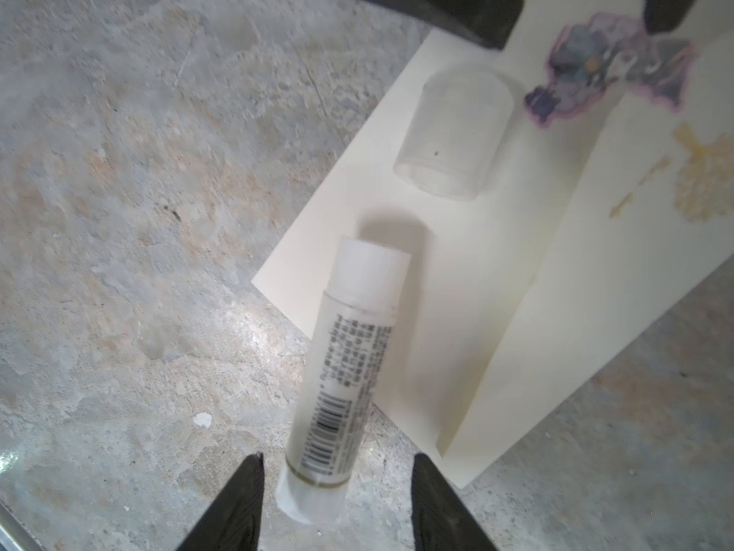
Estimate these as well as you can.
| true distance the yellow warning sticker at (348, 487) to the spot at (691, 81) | No yellow warning sticker visible |
| the spot at (403, 135)–the spot at (681, 262) distance | 93 millimeters |
| pixel of the glue stick | (344, 372) |
